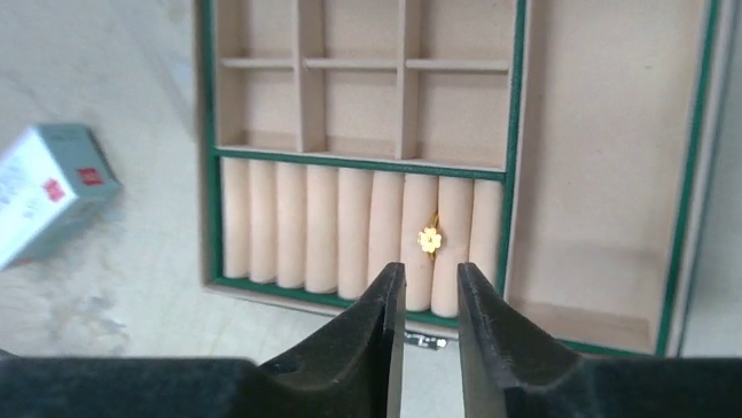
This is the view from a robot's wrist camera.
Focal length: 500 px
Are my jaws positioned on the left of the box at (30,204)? Nope.
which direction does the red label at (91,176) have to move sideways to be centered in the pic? Right.
